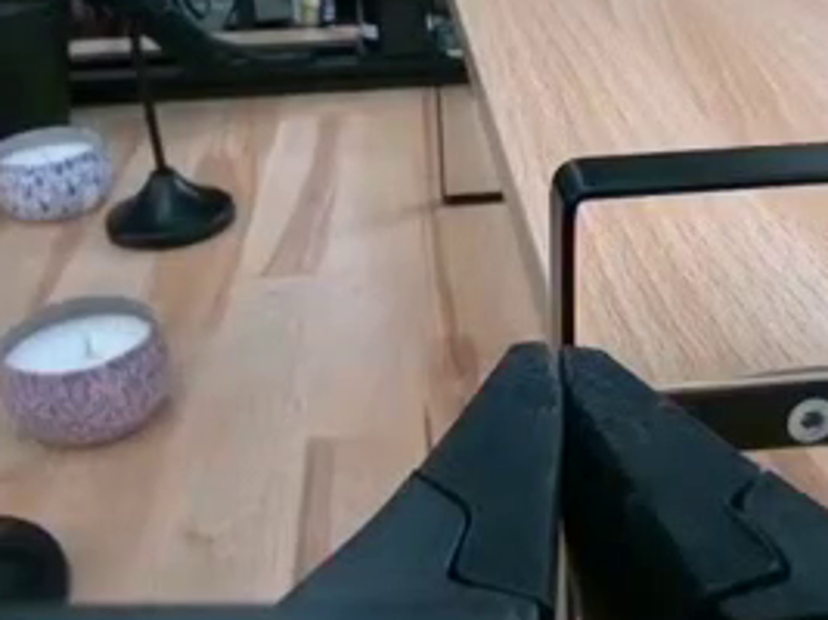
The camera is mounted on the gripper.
Suppose a half-photo thumbnail must exclude the low round cup at column 72, row 407. Which half, left or right, should it show?
=> right
If detections are sorted by top-left-origin y in ascending order, which comes first, the low round cup at column 72, row 407 or the blue-patterned cup at column 44, row 165?
=> the blue-patterned cup
